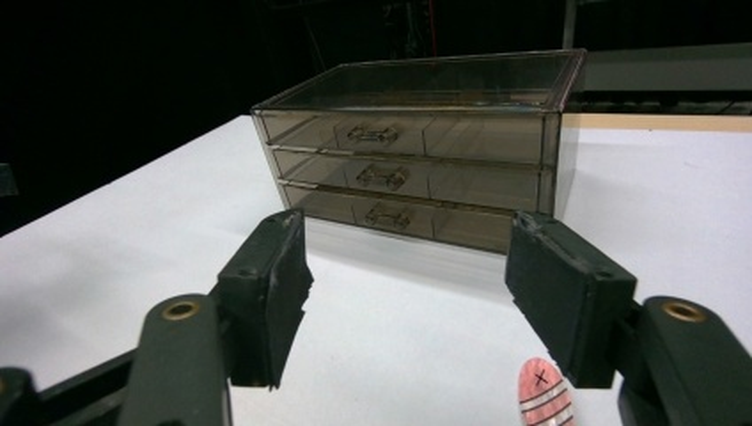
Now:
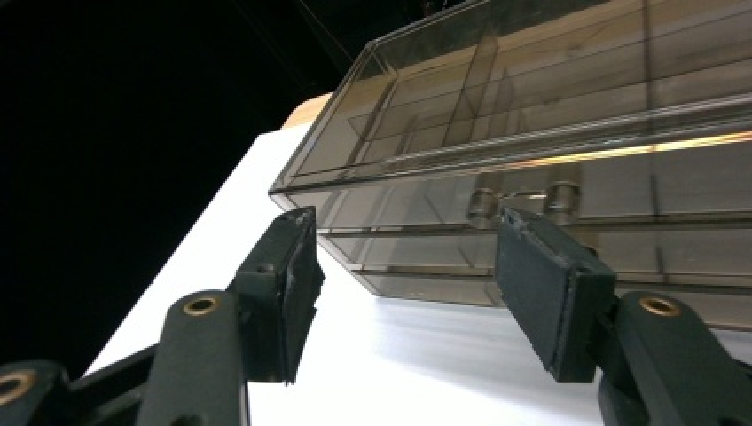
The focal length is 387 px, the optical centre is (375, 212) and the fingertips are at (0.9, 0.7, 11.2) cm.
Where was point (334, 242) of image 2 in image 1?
[276, 158]
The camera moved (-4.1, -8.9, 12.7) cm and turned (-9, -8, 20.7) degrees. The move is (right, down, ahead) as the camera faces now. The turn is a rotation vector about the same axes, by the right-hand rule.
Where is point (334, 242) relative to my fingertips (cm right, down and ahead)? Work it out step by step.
Match in image 1: (276, 158)
Lens distortion: small
With the camera's turn undone = (276, 158) rotated by (9, 8, -20.7) degrees = (306, 127)
Parallax in y = 127 - 242 = -115 px
Pixels from centre = 127 - 212 = -85 px
Depth = (focal length · move down - pixels from centre · move ahead) / parallax = (387 · (-8.9) - (-85) · 12.7) / (-115) = (-3444.3 - (-1079.5)) / (-115) = -2364.8 / (-115) = 20.6 cm
Right of the camera = (x - centre x) · depth / focal length = (334 - 375) · 20.6 / 387 = -2.2 cm
Down from the camera = (y - centre y) · depth / focal length = (242 - 212) · 20.6 / 387 = 1.6 cm
Offset = (right, down, depth) - fingertips = (-2.2, 1.6, 20.6) - (0.9, 0.7, 11.2) = (-3.1, 0.9, 9.4) cm
Would closing now pinch that exact spot? no
